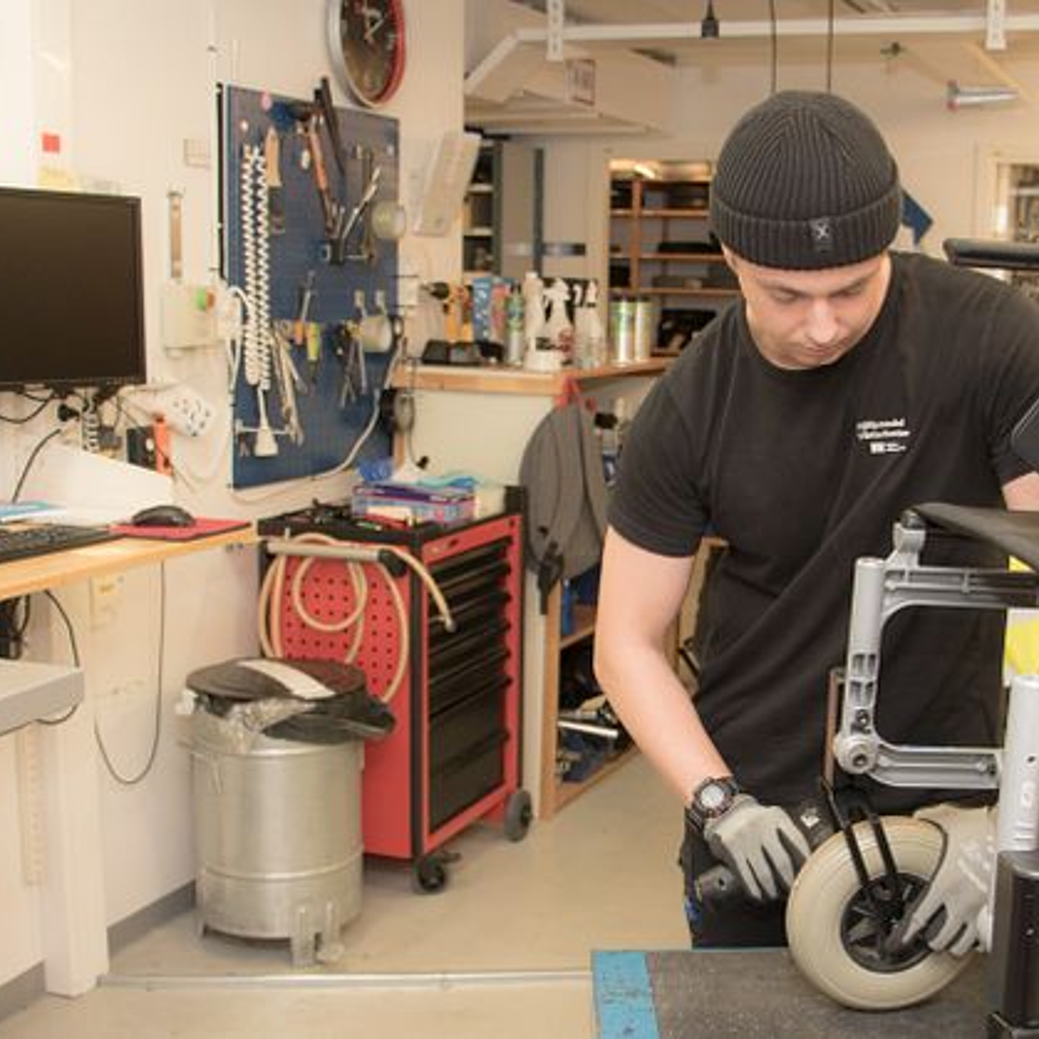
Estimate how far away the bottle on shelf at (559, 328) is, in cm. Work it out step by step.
Opposite edges: (557, 278), (557, 368)
Actual size ~ 27.6 cm
Apparent size = 368 - 278 = 90 px
Focal length ~ 1460 px
Distance from the camera = focal length * actual size / apparent size = 1460 * 27.6 / 90 = 447.7 cm
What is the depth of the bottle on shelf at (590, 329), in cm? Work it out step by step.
Opposite edges: (591, 279), (589, 367)
Actual size ~ 27.5 cm
Apparent size = sqrt((591 - 589)**2 + (367 - 279)**2) = 88 px
Distance from the camera = focal length * actual size / apparent size = 1460 * 27.5 / 88 = 456.2 cm
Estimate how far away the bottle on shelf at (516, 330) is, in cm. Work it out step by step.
Opposite edges: (514, 287), (515, 366)
Actual size ~ 24.0 cm
Apparent size = sqrt((515 - 514)**2 + (366 - 287)**2) = 79 px
Distance from the camera = focal length * actual size / apparent size = 1460 * 24.0 / 79 = 443.5 cm
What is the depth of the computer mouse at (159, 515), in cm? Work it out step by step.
Opposite edges: (130, 517), (194, 517)
Actual size ~ 11.7 cm
Apparent size = 194 - 130 = 64 px
Distance from the camera = focal length * actual size / apparent size = 1460 * 11.7 / 64 = 266.9 cm
